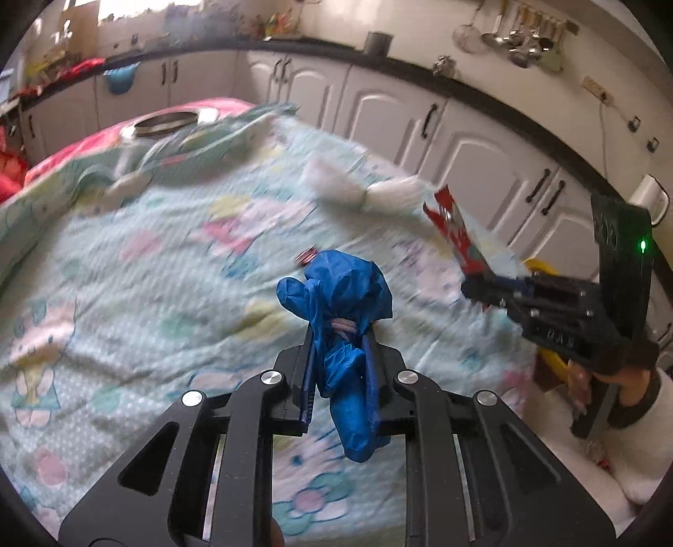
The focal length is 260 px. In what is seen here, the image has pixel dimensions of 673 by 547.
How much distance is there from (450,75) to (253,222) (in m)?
1.232

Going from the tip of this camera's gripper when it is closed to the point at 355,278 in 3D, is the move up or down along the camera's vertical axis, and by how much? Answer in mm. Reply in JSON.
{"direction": "up", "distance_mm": 30}

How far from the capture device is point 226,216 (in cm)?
22.2

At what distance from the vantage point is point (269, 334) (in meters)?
0.158

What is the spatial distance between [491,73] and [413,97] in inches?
25.00

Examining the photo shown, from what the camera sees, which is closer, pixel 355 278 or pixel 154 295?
pixel 355 278

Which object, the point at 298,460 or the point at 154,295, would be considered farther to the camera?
the point at 154,295

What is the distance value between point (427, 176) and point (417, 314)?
29.06 inches

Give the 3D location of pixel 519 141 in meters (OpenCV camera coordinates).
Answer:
(0.523, -0.361, 0.537)

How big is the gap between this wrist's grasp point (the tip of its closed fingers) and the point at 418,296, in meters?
0.109

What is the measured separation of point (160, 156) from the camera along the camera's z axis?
24.7cm

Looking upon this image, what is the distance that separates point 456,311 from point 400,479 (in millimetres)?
149

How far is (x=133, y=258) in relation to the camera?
0.159 m

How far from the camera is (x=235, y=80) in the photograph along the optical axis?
1.155 m

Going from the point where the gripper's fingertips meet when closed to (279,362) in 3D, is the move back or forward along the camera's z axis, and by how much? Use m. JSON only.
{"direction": "back", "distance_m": 0.039}

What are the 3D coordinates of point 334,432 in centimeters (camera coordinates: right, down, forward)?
(-0.1, 9.3, 12.6)

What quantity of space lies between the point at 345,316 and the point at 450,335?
0.399 feet

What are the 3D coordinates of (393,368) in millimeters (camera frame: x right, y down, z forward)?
(21, 37, 88)

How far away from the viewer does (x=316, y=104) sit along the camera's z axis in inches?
36.97

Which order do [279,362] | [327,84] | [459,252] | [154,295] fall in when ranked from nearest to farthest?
[279,362] → [154,295] → [459,252] → [327,84]

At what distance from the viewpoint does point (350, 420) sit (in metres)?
0.086

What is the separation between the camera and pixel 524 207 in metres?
0.617

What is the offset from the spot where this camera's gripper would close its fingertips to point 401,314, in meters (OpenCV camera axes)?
(0.051, 0.001, 0.065)

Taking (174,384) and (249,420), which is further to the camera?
(174,384)

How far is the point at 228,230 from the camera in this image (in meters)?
0.210

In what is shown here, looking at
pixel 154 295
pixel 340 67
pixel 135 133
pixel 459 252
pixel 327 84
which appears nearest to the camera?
pixel 154 295

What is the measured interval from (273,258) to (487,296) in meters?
0.170
